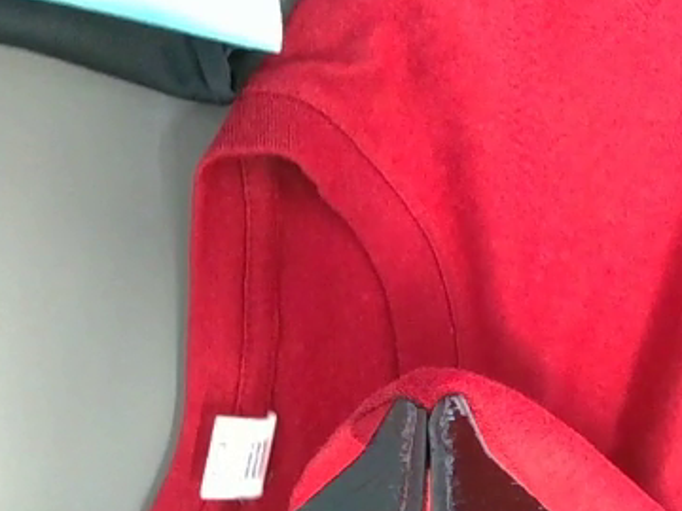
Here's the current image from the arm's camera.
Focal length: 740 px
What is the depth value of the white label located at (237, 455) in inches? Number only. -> 8.8
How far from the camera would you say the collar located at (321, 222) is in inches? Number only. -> 8.9
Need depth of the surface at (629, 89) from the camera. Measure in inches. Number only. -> 9.2
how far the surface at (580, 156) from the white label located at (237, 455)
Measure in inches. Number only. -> 5.6
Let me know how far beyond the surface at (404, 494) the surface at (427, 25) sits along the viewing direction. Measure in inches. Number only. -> 5.2
